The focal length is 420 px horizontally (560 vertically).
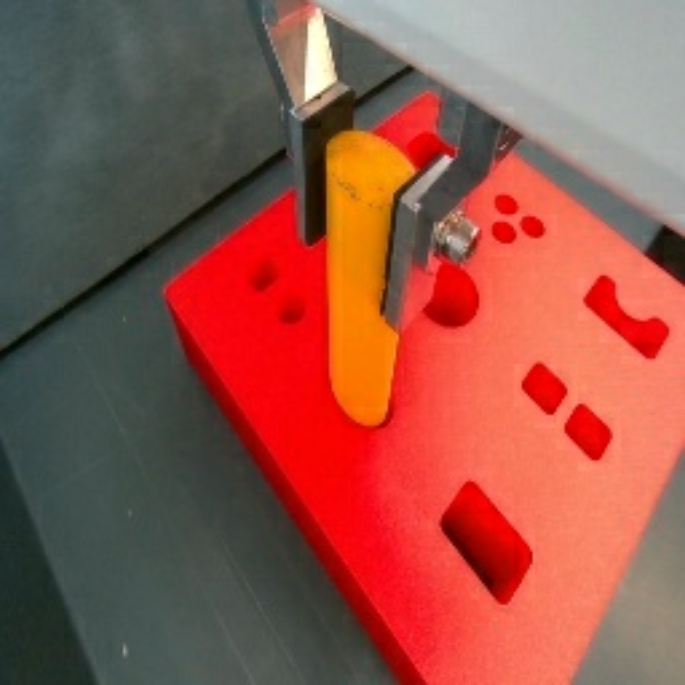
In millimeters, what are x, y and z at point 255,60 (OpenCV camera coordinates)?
(-64, -173, 336)

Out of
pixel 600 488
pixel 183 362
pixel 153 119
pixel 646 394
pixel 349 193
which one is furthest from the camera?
pixel 153 119

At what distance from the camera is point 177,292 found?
232 millimetres

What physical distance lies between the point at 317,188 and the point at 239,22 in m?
0.24

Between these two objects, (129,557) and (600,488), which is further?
(129,557)

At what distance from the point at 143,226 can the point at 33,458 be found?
0.452ft

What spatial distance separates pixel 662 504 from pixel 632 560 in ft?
0.12

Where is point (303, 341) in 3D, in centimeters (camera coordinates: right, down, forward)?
(-1.6, -0.2, 22.1)

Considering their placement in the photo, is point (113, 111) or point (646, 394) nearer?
point (646, 394)

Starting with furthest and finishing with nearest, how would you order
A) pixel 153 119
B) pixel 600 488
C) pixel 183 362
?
pixel 153 119 > pixel 183 362 > pixel 600 488

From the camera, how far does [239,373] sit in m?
0.21

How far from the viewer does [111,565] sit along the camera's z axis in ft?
0.71

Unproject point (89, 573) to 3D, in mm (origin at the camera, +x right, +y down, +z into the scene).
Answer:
(-126, 89, 214)

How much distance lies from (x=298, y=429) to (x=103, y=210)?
0.652 feet

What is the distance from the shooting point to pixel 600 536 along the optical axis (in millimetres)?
180

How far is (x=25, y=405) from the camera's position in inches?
10.04

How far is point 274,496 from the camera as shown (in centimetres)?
23.5

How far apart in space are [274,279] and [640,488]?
203mm

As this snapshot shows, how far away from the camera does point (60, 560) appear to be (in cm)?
21.7

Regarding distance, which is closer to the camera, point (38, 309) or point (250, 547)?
point (250, 547)

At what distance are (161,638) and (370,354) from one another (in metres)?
0.15

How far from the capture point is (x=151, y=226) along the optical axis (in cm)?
31.0

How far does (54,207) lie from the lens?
274mm
